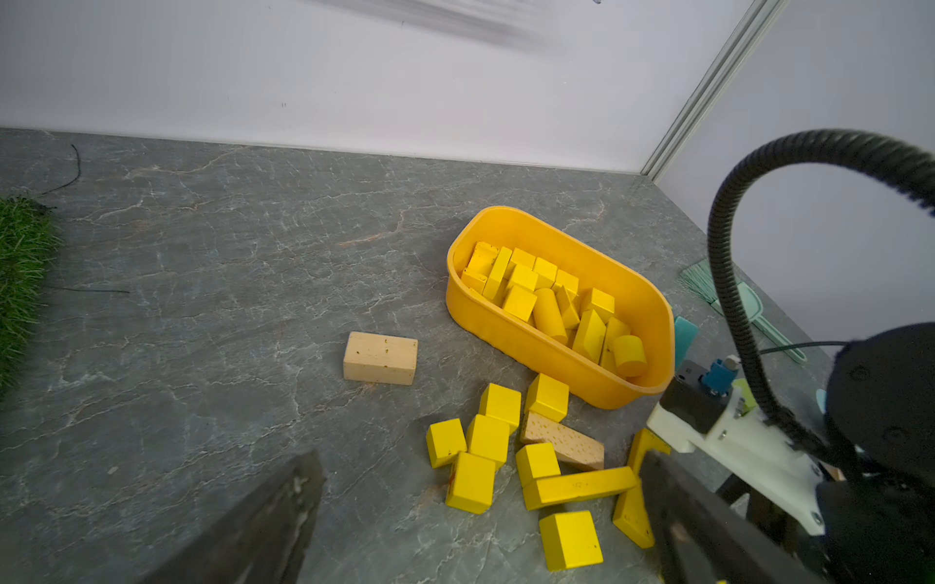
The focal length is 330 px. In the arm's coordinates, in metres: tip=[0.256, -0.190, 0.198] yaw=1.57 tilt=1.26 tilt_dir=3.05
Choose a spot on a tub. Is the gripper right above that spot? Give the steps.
Tub: pixel (531, 349)
Spot straight below the gripper: (394, 565)
Error right in the picture ~ 0.100 m
Error up in the picture ~ 0.150 m
Picture right, in the arm's axes = (cos(yaw), sin(yaw)) = (cos(1.57), sin(1.57)) = (0.001, 1.000)
Picture up, in the arm's axes = (-sin(yaw), cos(yaw)) = (-1.000, 0.001)
Move = error right * picture right + error up * picture up = 0.100 * (0.001, 1.000) + 0.150 * (-1.000, 0.001) = (-0.150, 0.100) m
New position = tip + move = (0.256, -0.190) + (-0.150, 0.100) = (0.106, -0.090) m
Length of the move = sqrt((-0.150)**2 + 0.100**2) = 0.180 m
Lined up (within 0.02 m)? 0.180 >= 0.02, so no
